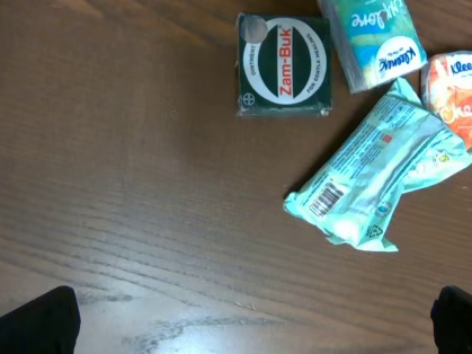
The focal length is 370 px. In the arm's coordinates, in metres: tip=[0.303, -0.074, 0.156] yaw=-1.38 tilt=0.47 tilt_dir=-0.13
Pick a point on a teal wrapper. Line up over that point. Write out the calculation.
Teal wrapper: at (402, 153)
Going straight down, the gripper lands at: (214, 224)
Gap right in the picture ~ 0.121 m
Gap up in the picture ~ 0.050 m
Picture right, in the arm's axes = (cos(yaw), sin(yaw)) = (cos(-1.38), sin(-1.38)) = (0.190, -0.982)
Picture up, in the arm's axes = (-sin(yaw), cos(yaw)) = (0.982, 0.190)
Move = gap right * picture right + gap up * picture up = 0.121 * (0.190, -0.982) + 0.050 * (0.982, 0.190) = (0.072, -0.109) m
Target = tip + move = (0.303, -0.074) + (0.072, -0.109) = (0.375, -0.183) m
Distance to move = sqrt(0.072**2 + (-0.109)**2) = 0.131 m
Lined up before moving (within 0.02 m)? 0.131 >= 0.02, so no
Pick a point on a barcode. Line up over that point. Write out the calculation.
Barcode: at (332, 194)
Going straight down, the gripper lands at: (214, 224)
Gap right in the picture ~ 0.076 m
Gap up in the picture ~ 0.023 m
Picture right, in the arm's axes = (cos(yaw), sin(yaw)) = (cos(-1.38), sin(-1.38)) = (0.190, -0.982)
Picture up, in the arm's axes = (-sin(yaw), cos(yaw)) = (0.982, 0.190)
Move = gap right * picture right + gap up * picture up = 0.076 * (0.190, -0.982) + 0.023 * (0.982, 0.190) = (0.037, -0.070) m
Target = tip + move = (0.303, -0.074) + (0.037, -0.070) = (0.340, -0.144) m
Distance to move = sqrt(0.037**2 + (-0.070)**2) = 0.079 m
Lined up before moving (within 0.02 m)? 0.079 >= 0.02, so no
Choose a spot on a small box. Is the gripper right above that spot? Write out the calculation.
Small box: at (285, 42)
Going straight down, the gripper lands at: (214, 224)
Gap right in the picture ~ 0.042 m
Gap up in the picture ~ 0.121 m
Picture right, in the arm's axes = (cos(yaw), sin(yaw)) = (cos(-1.38), sin(-1.38)) = (0.190, -0.982)
Picture up, in the arm's axes = (-sin(yaw), cos(yaw)) = (0.982, 0.190)
Move = gap right * picture right + gap up * picture up = 0.042 * (0.190, -0.982) + 0.121 * (0.982, 0.190) = (0.127, -0.018) m
Target = tip + move = (0.303, -0.074) + (0.127, -0.018) = (0.430, -0.092) m
Distance to move = sqrt(0.127**2 + (-0.018)**2) = 0.128 m
Lined up (within 0.02 m)? 0.128 >= 0.02, so no
